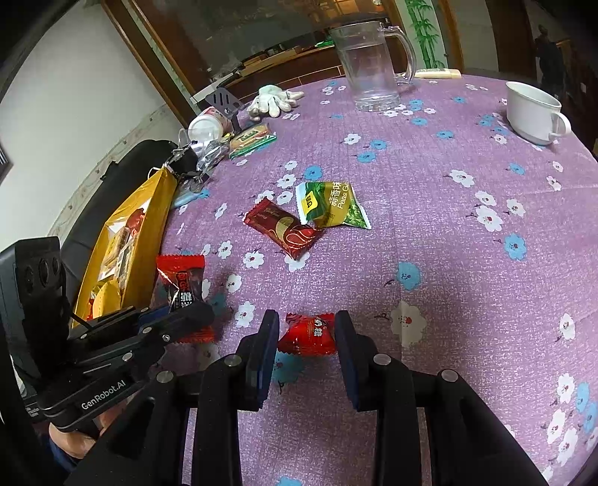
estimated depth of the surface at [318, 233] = 18.4 centimetres
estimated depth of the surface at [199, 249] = 23.7 centimetres
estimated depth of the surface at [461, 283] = 12.0 centimetres
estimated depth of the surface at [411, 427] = 4.5 centimetres
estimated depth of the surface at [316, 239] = 18.3 centimetres
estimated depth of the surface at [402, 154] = 21.0 centimetres
